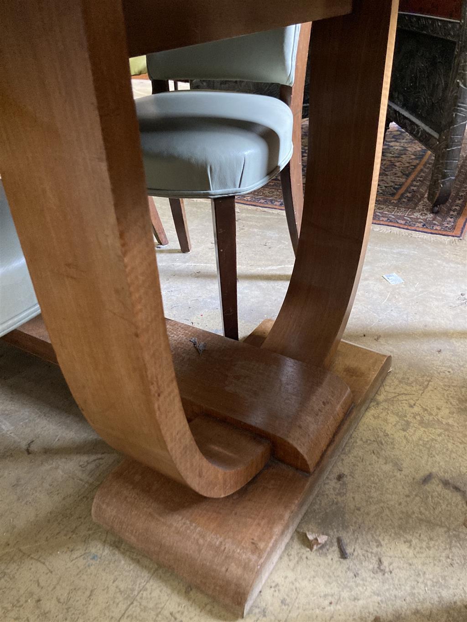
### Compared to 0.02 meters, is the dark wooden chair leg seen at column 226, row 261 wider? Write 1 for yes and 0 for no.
1

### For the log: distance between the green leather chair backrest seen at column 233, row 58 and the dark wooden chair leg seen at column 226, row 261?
Looks like 0.64 meters.

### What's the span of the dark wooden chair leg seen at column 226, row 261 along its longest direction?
I'd guess 0.35 meters.

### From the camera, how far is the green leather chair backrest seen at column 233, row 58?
It's about 2.01 meters away.

